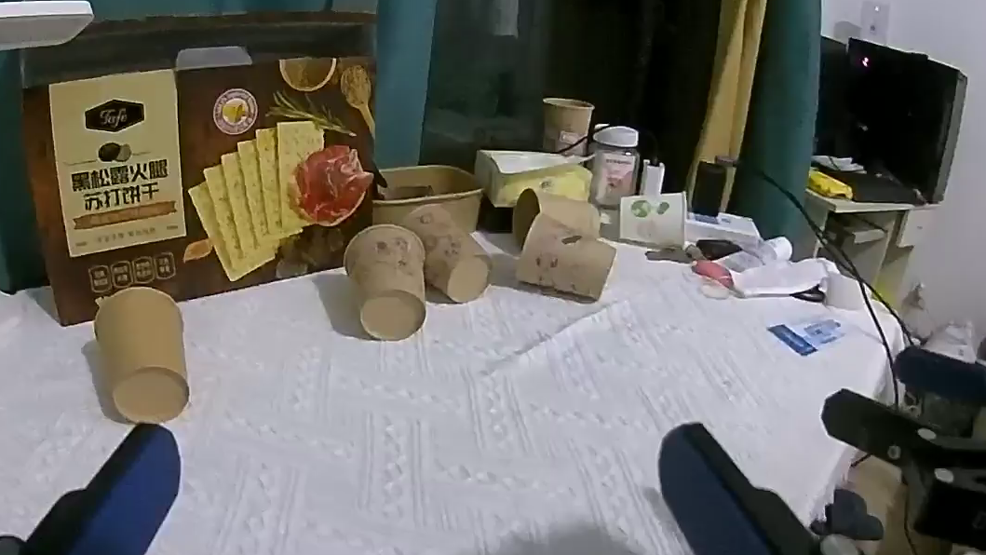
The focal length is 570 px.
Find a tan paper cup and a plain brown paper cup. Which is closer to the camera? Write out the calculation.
Tan paper cup: pixel (141, 334), depth ≈ 35.5 cm
Plain brown paper cup: pixel (457, 267), depth ≈ 51.9 cm
Comparison: 35.5 < 51.9
Closer to the camera: tan paper cup
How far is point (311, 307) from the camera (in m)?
0.521
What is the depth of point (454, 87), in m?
1.511
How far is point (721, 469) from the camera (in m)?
0.086
